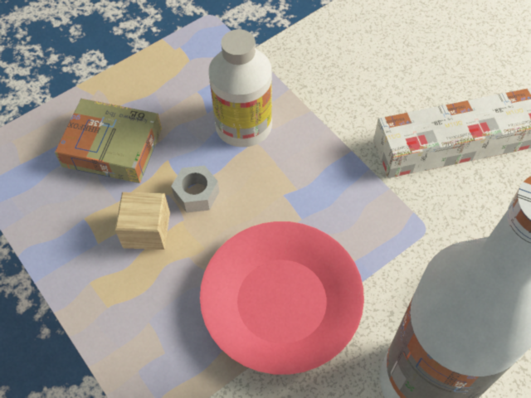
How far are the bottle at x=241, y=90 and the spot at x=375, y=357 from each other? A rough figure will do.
Roughly 26 cm.
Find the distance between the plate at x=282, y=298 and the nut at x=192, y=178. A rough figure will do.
roughly 15 cm
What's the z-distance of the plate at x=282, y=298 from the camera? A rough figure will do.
Somewhere near 60 cm.
